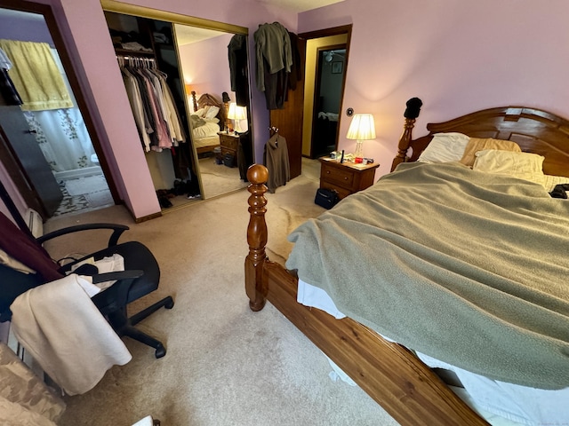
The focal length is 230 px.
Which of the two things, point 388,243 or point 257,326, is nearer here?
point 388,243

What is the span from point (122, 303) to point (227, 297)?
0.69 metres

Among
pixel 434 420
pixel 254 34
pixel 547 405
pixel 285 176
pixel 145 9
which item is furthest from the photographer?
pixel 285 176

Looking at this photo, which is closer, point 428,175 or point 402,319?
point 402,319

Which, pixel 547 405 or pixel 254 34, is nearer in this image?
pixel 547 405

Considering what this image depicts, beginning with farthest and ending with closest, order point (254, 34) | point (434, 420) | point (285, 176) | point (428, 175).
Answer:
point (285, 176) > point (254, 34) > point (428, 175) > point (434, 420)

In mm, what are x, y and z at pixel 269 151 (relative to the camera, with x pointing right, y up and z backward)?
(-195, 821, -3033)

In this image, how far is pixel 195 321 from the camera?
1458mm

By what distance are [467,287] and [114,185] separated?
11.4 feet

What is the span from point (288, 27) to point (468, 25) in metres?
2.06

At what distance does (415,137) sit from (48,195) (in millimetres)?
4288

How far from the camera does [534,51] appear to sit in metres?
1.70

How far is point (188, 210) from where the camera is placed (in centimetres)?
281

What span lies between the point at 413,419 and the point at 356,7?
342 centimetres

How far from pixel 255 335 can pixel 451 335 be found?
1046 mm

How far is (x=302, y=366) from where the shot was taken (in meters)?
1.22

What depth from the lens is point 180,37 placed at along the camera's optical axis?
7.67 feet

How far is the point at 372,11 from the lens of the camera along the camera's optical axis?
237cm

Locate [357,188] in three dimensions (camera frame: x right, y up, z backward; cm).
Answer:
(82, 27, -254)

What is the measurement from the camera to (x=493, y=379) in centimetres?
61

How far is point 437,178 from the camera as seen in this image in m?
1.63

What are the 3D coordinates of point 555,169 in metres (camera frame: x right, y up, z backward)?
(2.08, 0.34, -1.76)

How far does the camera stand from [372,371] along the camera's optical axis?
0.90 m
